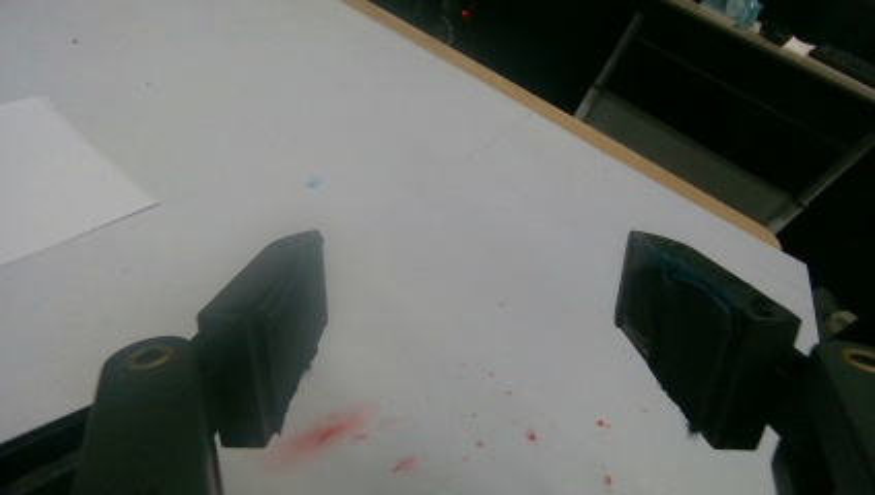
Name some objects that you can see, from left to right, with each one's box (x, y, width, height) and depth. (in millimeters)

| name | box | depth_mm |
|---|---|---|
| white paper sheet | [0, 99, 157, 167] | 205 |
| dark desk | [601, 0, 274, 208] | 1289 |

